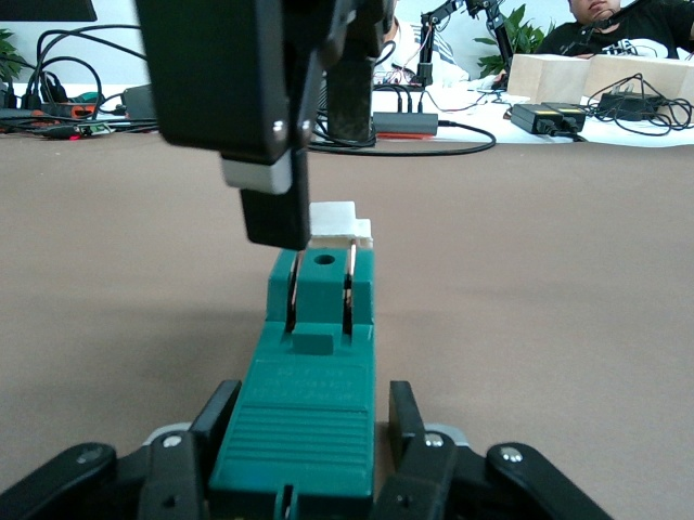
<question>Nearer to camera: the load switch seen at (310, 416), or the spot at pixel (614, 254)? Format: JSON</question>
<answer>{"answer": "load switch seen at (310, 416)"}</answer>
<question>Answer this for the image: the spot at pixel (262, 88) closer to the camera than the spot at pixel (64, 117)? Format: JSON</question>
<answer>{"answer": true}</answer>
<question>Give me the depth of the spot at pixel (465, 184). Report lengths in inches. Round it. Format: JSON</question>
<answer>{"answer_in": 16}</answer>
